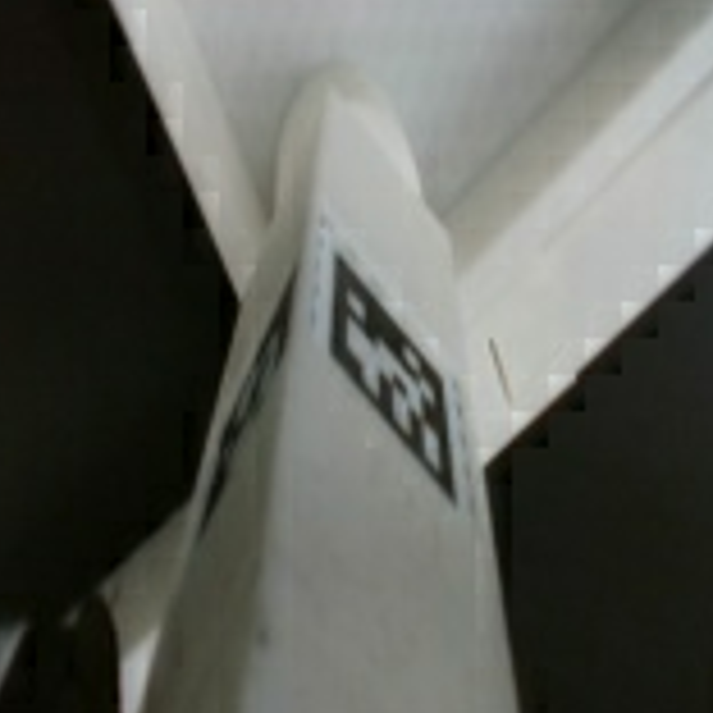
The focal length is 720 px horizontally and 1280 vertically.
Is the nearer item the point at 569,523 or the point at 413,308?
the point at 413,308

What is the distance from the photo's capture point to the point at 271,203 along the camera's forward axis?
183 millimetres

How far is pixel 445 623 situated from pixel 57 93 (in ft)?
0.434

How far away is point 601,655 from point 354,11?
0.137m

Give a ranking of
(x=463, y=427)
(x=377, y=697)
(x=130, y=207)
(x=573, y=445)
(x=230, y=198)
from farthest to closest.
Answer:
1. (x=573, y=445)
2. (x=130, y=207)
3. (x=230, y=198)
4. (x=463, y=427)
5. (x=377, y=697)

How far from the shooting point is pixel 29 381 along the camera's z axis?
7.44 inches

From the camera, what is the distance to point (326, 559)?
0.242ft

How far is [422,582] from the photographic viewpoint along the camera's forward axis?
3.29 inches

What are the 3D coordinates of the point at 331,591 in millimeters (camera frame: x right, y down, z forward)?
(-2, 13, 72)

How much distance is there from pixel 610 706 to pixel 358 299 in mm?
162

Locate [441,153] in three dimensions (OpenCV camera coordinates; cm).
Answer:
(2.2, -3.0, 18.4)

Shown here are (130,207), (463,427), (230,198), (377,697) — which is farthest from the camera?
(130,207)

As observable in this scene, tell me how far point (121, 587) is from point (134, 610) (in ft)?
0.049

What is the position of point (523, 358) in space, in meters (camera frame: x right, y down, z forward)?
(0.040, 0.000, 0.170)

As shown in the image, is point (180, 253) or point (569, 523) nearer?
point (180, 253)

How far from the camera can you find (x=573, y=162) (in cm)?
16.2

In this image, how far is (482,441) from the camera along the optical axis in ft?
0.572

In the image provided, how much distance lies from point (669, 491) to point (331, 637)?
0.175m

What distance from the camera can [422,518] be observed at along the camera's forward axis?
0.090 metres

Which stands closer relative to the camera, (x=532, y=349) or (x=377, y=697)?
(x=377, y=697)

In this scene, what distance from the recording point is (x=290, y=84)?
177 mm

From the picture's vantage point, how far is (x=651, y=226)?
0.165 meters

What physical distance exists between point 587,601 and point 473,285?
3.44 inches
